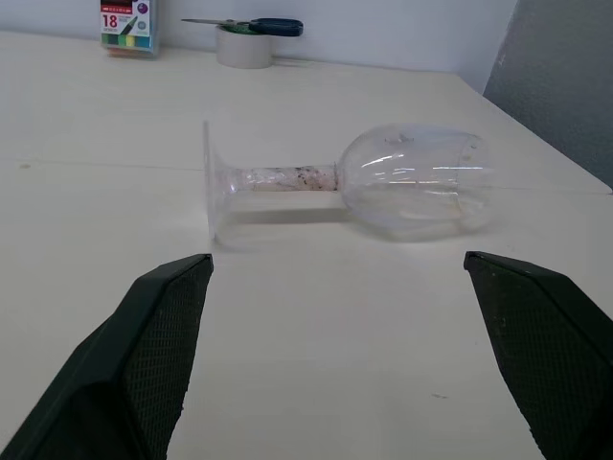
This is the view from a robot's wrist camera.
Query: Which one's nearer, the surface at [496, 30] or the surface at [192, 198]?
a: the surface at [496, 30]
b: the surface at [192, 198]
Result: b: the surface at [192, 198]
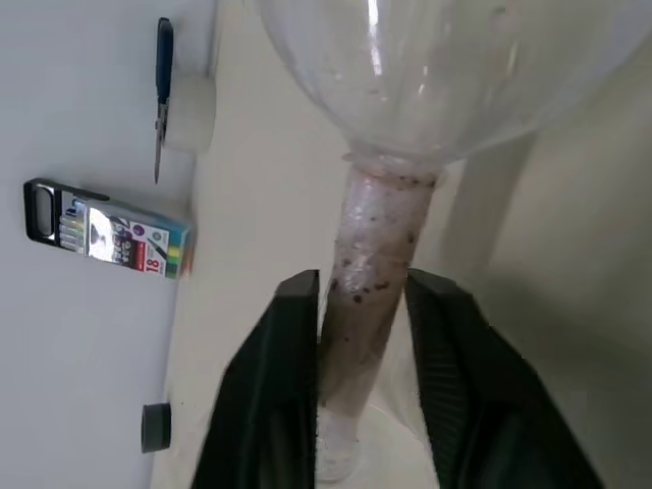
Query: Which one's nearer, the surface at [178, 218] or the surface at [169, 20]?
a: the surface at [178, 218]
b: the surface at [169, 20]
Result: b: the surface at [169, 20]
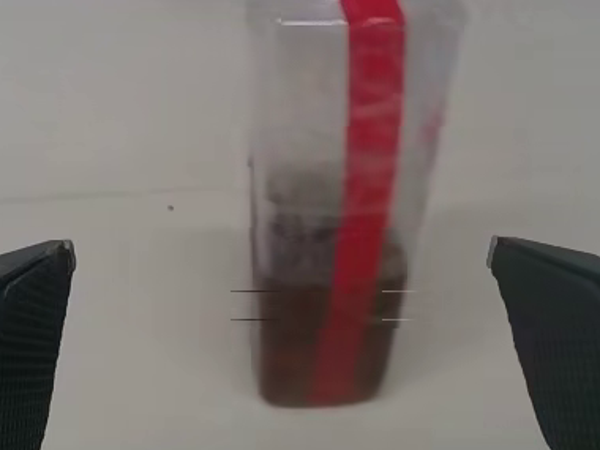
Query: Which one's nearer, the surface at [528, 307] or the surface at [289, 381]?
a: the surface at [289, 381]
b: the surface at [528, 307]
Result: b: the surface at [528, 307]
